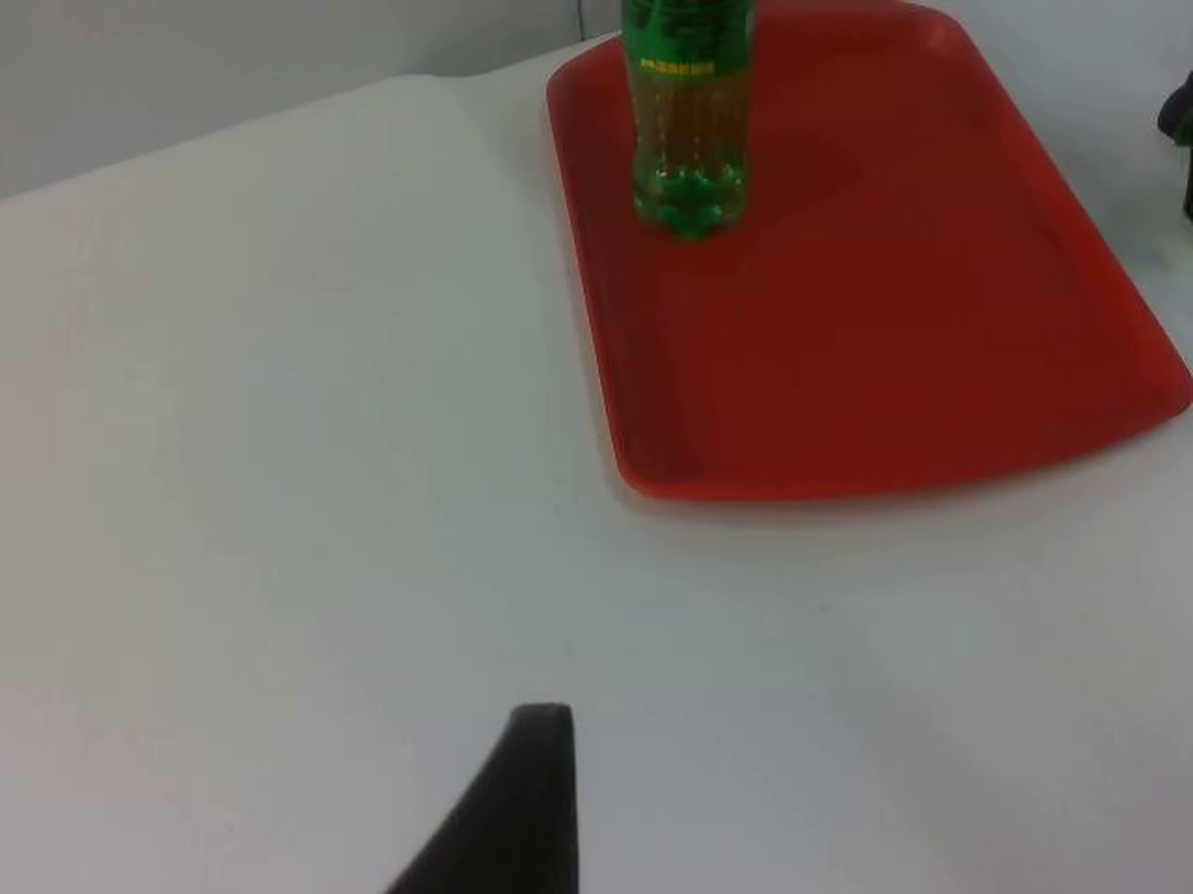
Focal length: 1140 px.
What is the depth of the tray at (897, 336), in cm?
58.7
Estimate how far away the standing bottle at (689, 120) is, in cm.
57.0
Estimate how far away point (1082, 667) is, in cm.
43.5
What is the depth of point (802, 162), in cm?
64.7
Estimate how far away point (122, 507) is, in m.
0.523
